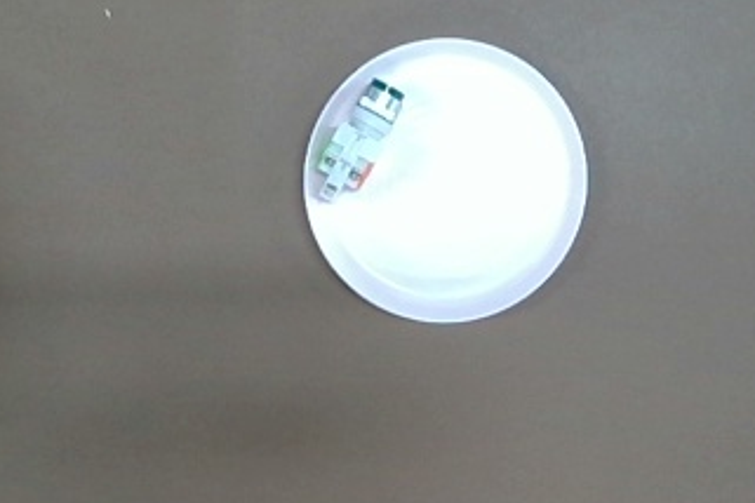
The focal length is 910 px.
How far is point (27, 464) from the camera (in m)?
0.653
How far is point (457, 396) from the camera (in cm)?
63.4
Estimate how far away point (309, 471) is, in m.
0.646
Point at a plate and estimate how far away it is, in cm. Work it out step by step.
Pixel: (466, 210)
Edges: (304, 179), (586, 179)
Span in pixels = 586 - 304 = 282 px
Physical span ≈ 18.6 cm
Depth = focal length · physical span / span in pixels = 910 · 18.6 / 282 = 60.0 cm
